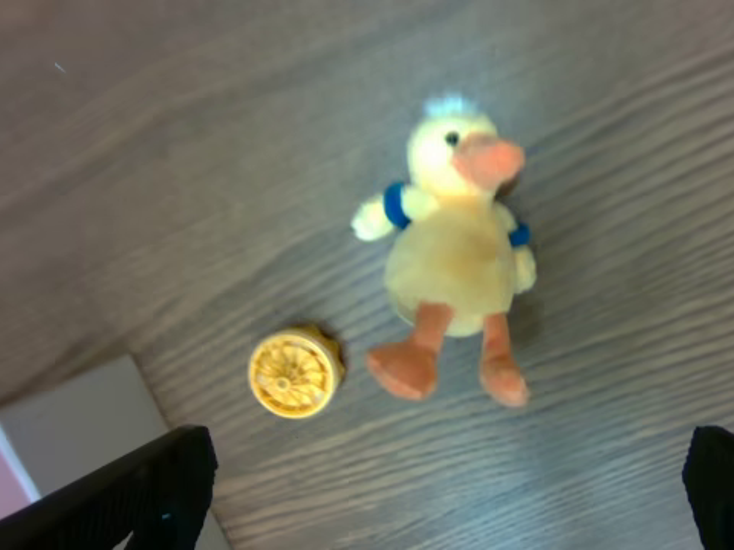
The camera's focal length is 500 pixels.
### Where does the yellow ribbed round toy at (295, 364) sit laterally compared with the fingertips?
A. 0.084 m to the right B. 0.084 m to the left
B.

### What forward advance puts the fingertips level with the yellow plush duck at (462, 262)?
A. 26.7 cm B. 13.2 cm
B.

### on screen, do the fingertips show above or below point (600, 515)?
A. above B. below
A.

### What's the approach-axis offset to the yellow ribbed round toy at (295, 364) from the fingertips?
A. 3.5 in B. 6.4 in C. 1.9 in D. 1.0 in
B.

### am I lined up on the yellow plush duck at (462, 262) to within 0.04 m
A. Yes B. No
A.

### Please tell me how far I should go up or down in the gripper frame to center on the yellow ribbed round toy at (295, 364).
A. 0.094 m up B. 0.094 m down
B.

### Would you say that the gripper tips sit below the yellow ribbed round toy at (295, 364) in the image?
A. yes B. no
A.

